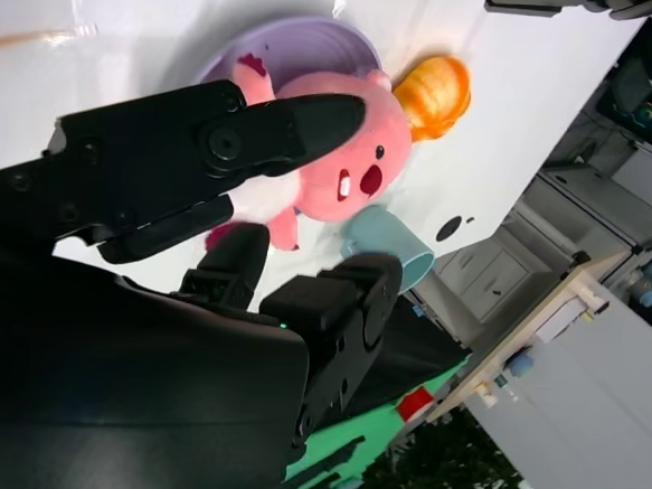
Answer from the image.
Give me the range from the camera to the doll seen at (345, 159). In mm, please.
299
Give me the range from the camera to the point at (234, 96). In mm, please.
89
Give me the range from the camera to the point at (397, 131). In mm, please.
323
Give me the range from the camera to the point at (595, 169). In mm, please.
3028
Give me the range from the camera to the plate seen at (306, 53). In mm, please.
333
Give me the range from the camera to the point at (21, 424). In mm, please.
52
